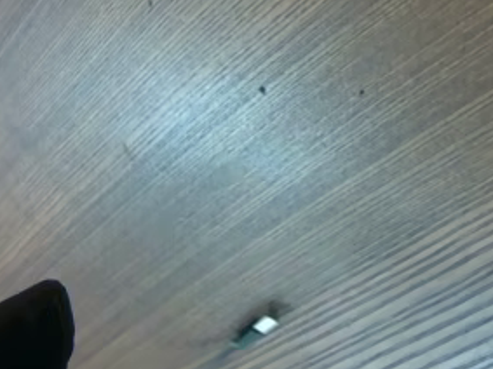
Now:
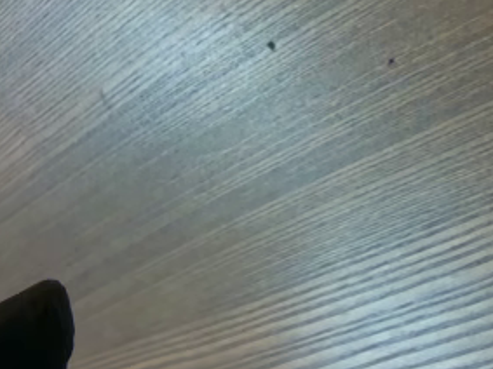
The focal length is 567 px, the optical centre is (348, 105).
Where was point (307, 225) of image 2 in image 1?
[308, 245]
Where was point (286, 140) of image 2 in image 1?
[282, 170]
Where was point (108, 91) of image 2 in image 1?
[131, 144]
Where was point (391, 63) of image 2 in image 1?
[361, 94]
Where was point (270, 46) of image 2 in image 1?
[261, 90]
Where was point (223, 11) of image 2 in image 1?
[221, 65]
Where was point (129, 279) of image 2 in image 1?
[158, 315]
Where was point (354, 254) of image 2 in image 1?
[351, 268]
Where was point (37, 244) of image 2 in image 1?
[76, 291]
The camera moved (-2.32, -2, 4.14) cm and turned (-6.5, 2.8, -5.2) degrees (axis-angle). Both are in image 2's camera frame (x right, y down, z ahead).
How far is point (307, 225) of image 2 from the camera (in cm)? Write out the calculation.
Match in image 1: (308, 245)
Lens distortion: small
Without the rotation = (308, 245) rotated by (6.5, -2.8, 5.2) degrees = (272, 174)
Parallax in y = 174 - 225 = -51 px
Pixels from centre = 174 - 105 = 69 px
Depth = (focal length · move down - pixels from centre · move ahead) / parallax = (567 · (-2) - 69 · 4.14) / (-51) = (-1134 - 285.66) / (-51) = -1419.66 / (-51) = 27.8 cm
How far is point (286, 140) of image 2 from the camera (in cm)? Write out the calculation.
Match in image 1: (282, 170)
Lens distortion: small
Without the rotation = (282, 170) rotated by (6.5, -2.8, 5.2) degrees = (251, 98)
Parallax in y = 98 - 140 = -42 px
Pixels from centre = 98 - 105 = -7 px
Depth = (focal length · move down - pixels from centre · move ahead) / parallax = (567 · (-2) - (-7) · 4.14) / (-42) = (-1134 - (-28.98)) / (-42) = -1105.02 / (-42) = 26.3 cm
